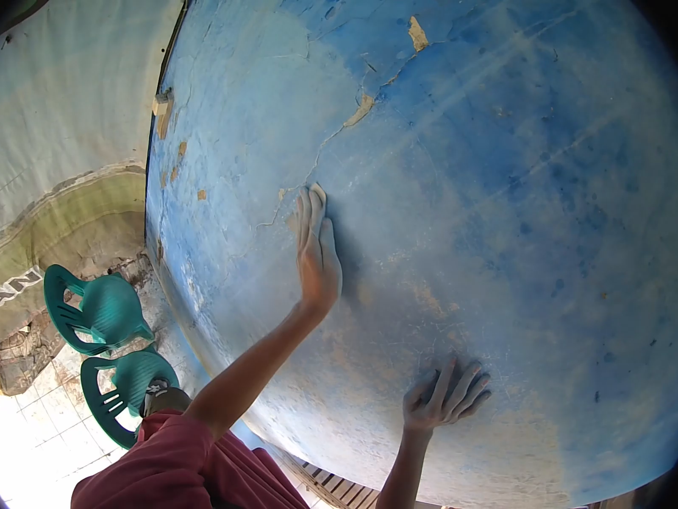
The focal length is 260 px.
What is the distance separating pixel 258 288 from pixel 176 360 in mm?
1599

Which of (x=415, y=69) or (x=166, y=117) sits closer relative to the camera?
(x=415, y=69)

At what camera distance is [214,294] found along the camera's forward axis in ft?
2.684

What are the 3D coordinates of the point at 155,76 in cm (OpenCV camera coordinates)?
(-61.8, -62.1, 56.5)

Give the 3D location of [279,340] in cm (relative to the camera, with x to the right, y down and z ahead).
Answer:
(-8.3, 12.2, 34.8)

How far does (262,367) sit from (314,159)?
30.8cm

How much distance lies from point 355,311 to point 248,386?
20.4 cm

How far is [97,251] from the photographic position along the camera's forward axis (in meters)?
1.303

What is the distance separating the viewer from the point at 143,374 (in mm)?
958

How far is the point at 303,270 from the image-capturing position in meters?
0.368

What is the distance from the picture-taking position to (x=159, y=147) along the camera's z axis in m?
0.793

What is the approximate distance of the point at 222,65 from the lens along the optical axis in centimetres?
41.2

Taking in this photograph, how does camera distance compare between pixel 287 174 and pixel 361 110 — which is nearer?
pixel 361 110

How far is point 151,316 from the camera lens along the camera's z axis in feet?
5.259

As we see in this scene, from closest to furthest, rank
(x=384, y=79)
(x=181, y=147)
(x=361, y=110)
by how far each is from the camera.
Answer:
(x=384, y=79)
(x=361, y=110)
(x=181, y=147)

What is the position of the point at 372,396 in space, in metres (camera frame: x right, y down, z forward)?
(0.069, 0.287, 0.468)

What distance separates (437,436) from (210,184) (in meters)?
0.760

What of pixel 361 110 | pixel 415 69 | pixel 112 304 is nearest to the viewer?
pixel 415 69

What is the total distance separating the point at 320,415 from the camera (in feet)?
2.194

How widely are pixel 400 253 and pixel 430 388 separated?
21.0 cm

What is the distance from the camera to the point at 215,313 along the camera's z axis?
35.17 inches

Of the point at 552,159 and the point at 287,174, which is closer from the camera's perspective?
the point at 552,159

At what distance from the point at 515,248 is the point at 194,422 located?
1.381 feet
